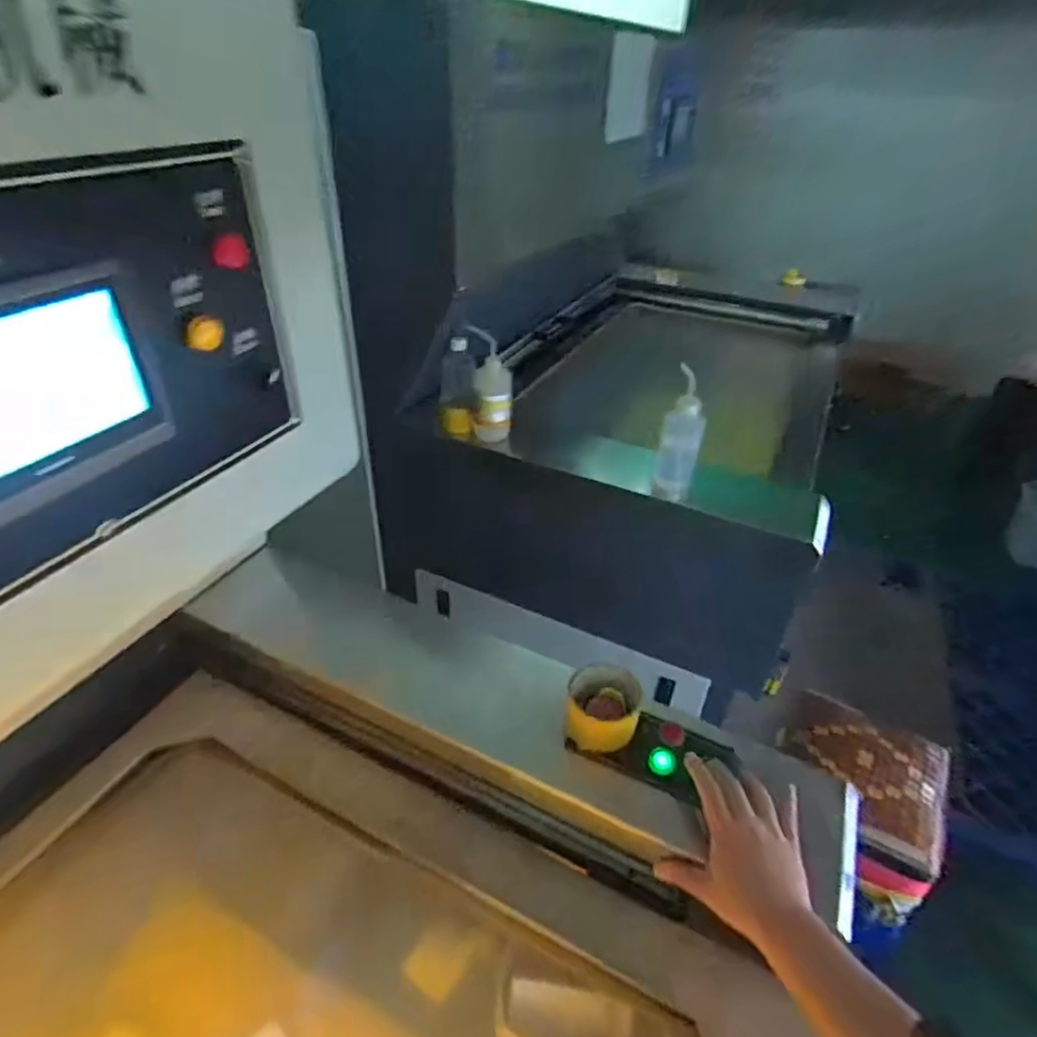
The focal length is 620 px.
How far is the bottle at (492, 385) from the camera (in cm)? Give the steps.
Edge pixels: (484, 329), (492, 444)
Physical size ~ 22.6 cm
Size in the image = sqrt((492 - 484)**2 + (444 - 329)**2) = 115 px
Distance from the camera = focal length * physical size / size in the image = 620 * 22.6 / 115 = 121.8 cm
